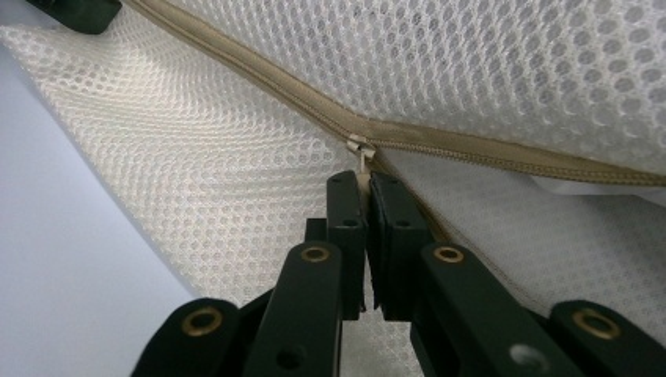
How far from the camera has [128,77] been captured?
0.15m

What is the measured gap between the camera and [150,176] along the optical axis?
0.12 meters

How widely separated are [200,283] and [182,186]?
0.04 meters

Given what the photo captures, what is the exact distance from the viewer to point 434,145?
89 mm

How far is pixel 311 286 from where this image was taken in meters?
0.06

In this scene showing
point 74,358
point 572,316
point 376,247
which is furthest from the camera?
point 74,358

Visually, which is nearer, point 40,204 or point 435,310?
point 435,310

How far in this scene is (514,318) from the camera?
5.2cm

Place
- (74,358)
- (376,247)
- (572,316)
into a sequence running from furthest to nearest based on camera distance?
(74,358) → (376,247) → (572,316)

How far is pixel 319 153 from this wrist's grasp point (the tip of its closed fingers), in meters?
0.02

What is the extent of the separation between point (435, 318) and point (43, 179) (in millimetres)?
161

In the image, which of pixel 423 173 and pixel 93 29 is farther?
pixel 93 29

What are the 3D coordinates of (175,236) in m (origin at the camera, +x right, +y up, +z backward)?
(-0.052, -0.016, -0.112)

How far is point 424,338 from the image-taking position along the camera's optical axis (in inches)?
2.70

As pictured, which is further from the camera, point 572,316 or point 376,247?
point 376,247

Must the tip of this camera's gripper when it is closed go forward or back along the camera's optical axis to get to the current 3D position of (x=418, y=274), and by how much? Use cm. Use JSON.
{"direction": "back", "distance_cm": 4.2}

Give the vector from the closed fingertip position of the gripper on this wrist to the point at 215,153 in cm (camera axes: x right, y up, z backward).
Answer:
(-5.2, 1.9, -1.3)

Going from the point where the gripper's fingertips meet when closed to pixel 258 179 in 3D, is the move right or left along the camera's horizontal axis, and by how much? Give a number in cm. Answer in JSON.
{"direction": "left", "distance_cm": 3.5}

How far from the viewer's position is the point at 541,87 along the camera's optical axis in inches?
2.72

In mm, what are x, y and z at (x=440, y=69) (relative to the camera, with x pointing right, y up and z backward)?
(27, 30, -86)

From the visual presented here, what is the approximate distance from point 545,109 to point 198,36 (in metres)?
0.11

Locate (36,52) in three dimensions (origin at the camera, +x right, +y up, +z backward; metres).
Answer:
(-0.125, 0.057, -0.143)

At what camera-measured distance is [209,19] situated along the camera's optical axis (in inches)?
4.36

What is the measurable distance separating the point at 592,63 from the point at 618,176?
0.078 ft

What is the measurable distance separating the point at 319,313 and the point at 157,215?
0.08 m

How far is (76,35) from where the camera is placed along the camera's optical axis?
0.15 metres
